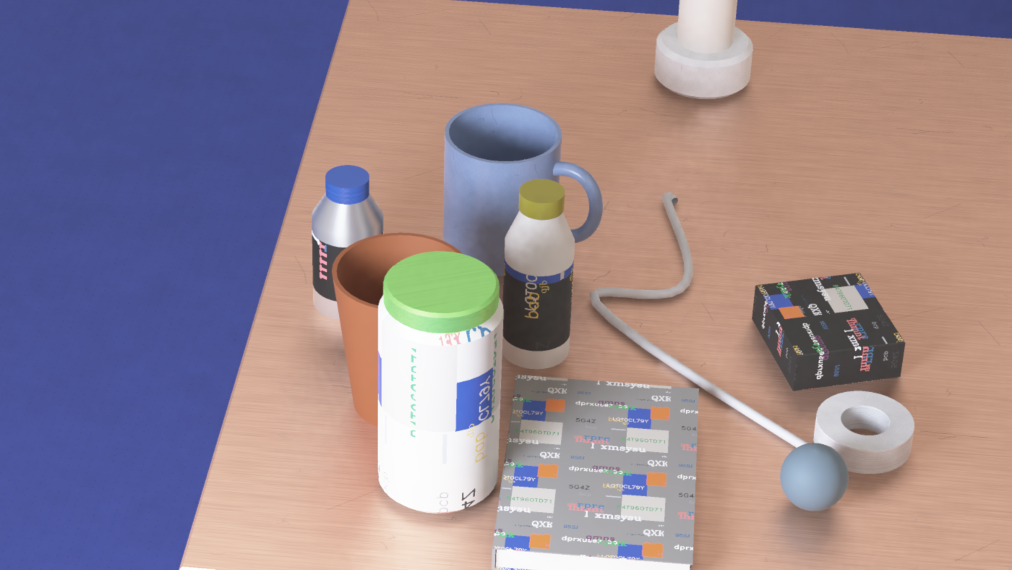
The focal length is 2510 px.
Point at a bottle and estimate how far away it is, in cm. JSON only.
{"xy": [538, 278], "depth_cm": 165.5}
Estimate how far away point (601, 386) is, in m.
1.654
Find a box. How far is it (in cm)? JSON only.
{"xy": [828, 331], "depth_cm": 169.1}
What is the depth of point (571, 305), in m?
1.692
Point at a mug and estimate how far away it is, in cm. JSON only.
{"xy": [497, 184], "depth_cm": 174.4}
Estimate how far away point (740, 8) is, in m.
3.626
